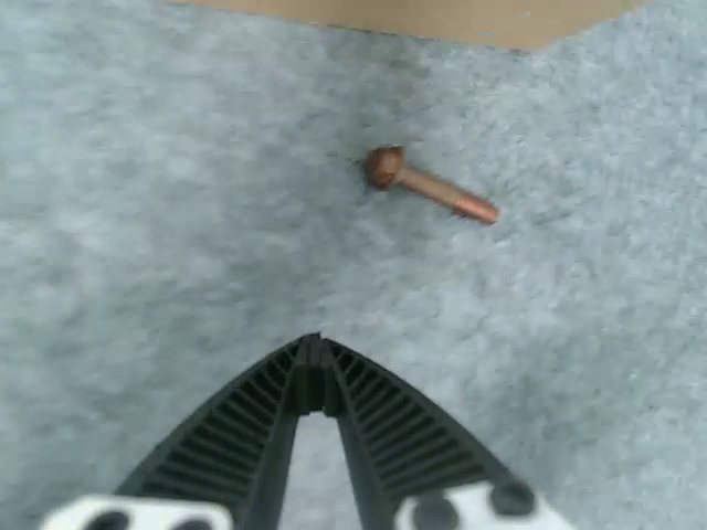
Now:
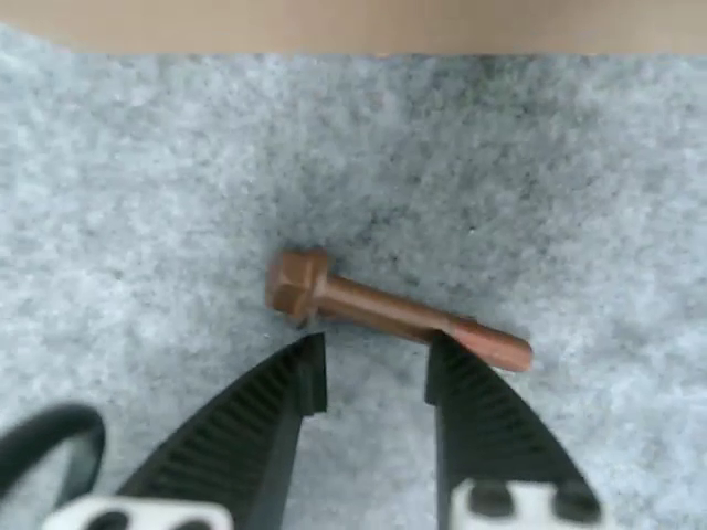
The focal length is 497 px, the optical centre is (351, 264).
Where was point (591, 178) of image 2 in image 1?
[427, 106]
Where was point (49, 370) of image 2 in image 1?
[105, 188]
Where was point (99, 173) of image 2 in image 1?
[151, 66]
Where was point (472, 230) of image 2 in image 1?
[364, 128]
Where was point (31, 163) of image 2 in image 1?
[111, 55]
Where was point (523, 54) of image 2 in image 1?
[390, 33]
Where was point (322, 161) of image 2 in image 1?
[279, 76]
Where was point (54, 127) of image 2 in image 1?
[127, 36]
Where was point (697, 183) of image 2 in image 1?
[483, 116]
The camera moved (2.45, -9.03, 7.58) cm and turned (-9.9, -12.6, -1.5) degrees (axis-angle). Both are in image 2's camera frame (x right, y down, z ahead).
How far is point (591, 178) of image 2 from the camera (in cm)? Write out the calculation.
In image 1: (427, 106)
Lens distortion: small
Corrected for the turn = (427, 106) rotated by (9.9, 12.6, 1.5) degrees = (562, -6)
Disparity in y = -6 - 178 = -184 px
Pixels from centre = -6 - 264 = -270 px
Depth = (focal length * move down - pixels from centre * move ahead) / disparity = (497 * (-9.03) - (-270) * 7.58) / (-184) = (-4487.91 - (-2046.6)) / (-184) = -2441.31 / (-184) = 13.3 cm
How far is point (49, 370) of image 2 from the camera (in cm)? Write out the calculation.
In image 1: (105, 188)
Lens distortion: small
Corrected for the turn = (105, 188) rotated by (9.9, 12.6, 1.5) degrees = (226, 101)
Disparity in y = 101 - 370 = -269 px
Pixels from centre = 101 - 264 = -163 px
Depth = (focal length * move down - pixels from centre * move ahead) / disparity = (497 * (-9.03) - (-163) * 7.58) / (-269) = (-4487.91 - (-1235.54)) / (-269) = -3252.37 / (-269) = 12.1 cm
